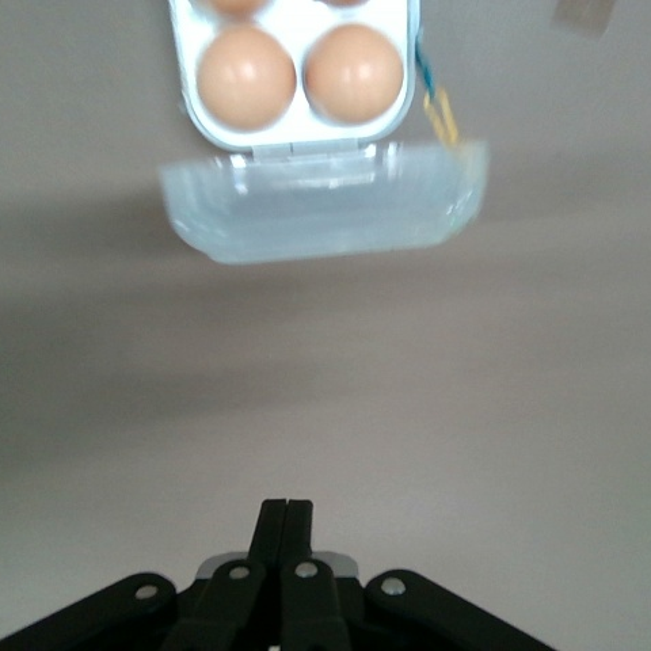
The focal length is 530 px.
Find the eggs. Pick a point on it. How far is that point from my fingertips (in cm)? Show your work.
Where the fingertips would meet: at (287, 530), depth ≈ 16.4 cm
Eggs: at (247, 75), depth ≈ 21.2 cm
Forward = object depth - fingertip depth = 21.2 - 16.4 = 4.8 cm
Right of the fingertips ≈ -1.9 cm
Down from the fingertips ≈ -16.6 cm
Distance = sqrt(forward^2 + right^2 + down^2) = sqrt(4.8^2 + (-1.9)^2 + (-16.6)^2) = 17.4 cm
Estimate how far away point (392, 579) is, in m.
0.110
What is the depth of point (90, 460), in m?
0.333
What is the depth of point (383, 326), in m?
0.320
